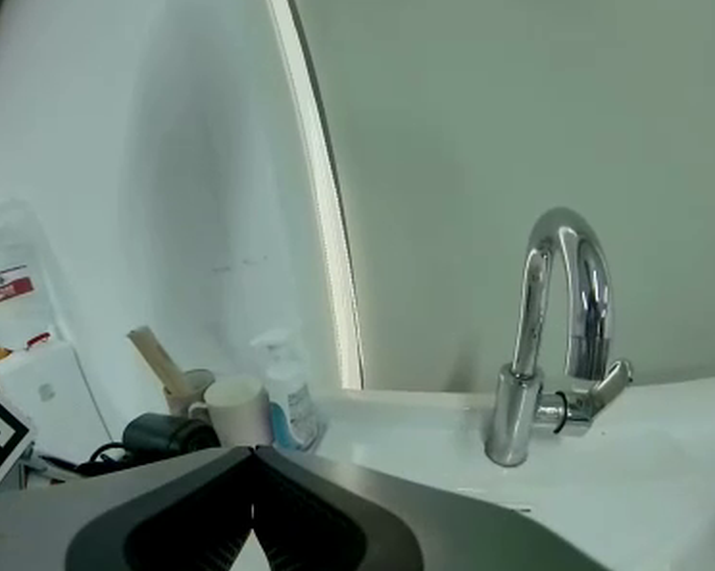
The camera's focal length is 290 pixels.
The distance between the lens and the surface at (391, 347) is 526 mm.
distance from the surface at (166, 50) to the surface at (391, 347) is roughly 641 mm
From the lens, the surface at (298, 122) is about 422 mm away.
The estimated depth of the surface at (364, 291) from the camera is 515 mm.
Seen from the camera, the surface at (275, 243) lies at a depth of 374 mm.
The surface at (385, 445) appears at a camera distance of 339 mm.
